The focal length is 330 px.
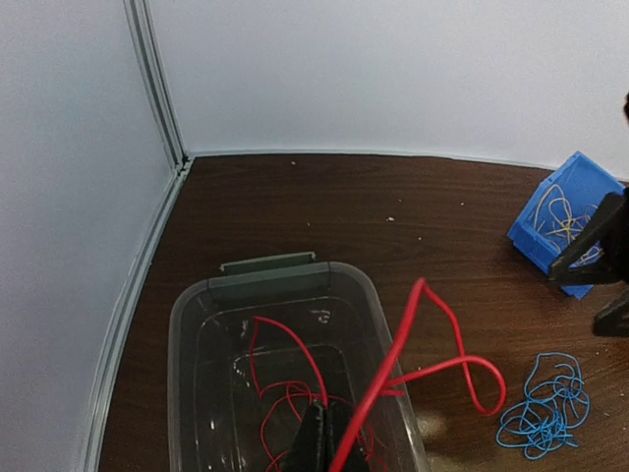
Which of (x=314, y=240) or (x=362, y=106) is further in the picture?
(x=362, y=106)

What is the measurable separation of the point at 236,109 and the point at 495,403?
0.626 metres

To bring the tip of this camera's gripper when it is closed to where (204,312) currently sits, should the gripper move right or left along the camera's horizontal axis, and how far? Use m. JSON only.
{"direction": "left", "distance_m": 0.106}

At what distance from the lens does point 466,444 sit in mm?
290

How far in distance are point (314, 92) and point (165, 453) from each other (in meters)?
0.589

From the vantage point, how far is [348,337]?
33.6 cm

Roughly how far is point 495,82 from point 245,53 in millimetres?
460

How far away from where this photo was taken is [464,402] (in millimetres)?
322

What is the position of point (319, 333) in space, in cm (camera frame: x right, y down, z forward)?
(-0.4, 9.8, 35.9)

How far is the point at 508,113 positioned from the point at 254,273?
593mm

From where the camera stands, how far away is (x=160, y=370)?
0.345 meters

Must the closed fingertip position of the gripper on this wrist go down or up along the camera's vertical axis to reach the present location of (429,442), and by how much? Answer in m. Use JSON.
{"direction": "down", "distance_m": 0.154}

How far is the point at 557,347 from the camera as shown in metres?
0.357

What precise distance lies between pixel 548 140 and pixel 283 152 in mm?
583

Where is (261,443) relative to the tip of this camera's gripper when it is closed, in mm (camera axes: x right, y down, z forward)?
(-64, 151, 202)

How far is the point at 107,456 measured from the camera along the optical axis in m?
0.269

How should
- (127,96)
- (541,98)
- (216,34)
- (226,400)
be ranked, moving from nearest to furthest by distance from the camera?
(226,400) < (127,96) < (216,34) < (541,98)

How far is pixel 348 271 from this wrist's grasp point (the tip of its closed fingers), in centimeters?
19.1

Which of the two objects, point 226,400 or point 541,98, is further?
point 541,98

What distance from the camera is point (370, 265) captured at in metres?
0.447

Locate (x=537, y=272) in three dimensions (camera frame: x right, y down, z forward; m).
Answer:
(0.330, 0.042, 0.437)

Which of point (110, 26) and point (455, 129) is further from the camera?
point (455, 129)

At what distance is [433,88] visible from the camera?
0.536 meters

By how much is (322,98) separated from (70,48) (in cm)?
42.4

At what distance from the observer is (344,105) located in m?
0.573

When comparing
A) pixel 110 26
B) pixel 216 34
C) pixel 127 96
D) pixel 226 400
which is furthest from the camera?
pixel 216 34

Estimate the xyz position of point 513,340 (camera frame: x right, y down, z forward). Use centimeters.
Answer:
(24.6, 12.2, 36.8)
